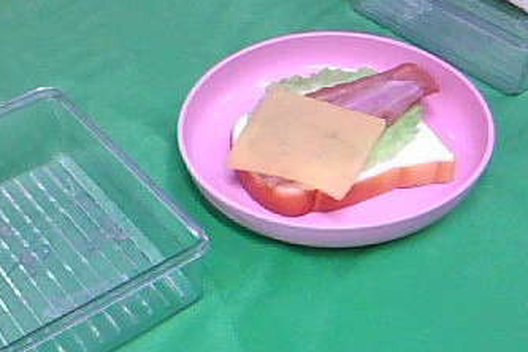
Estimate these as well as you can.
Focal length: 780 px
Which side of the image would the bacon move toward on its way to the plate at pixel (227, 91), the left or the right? left
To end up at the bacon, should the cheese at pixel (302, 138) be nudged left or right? right
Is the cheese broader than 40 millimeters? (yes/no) Yes.
